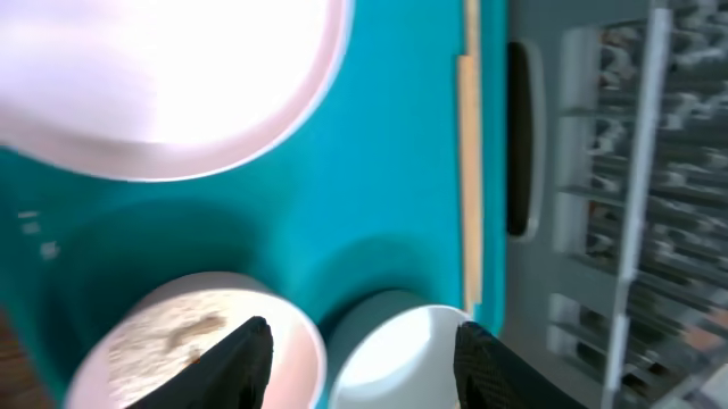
Input: distance the chopsticks seen at column 469, row 170 and the rice bowl seen at column 171, row 335
[centimeters]
Output: 22.4
Input: Between the rice bowl seen at column 171, row 335 and the empty bowl seen at column 398, row 347, which is nearer the lens?
Output: rice bowl
Input: From this vantage point, how far off is the chopsticks seen at column 469, row 170? [centimeters]
Output: 28.0
Input: Need depth of the spot at column 102, row 25 from the camera. [centimeters]
Output: 16.7
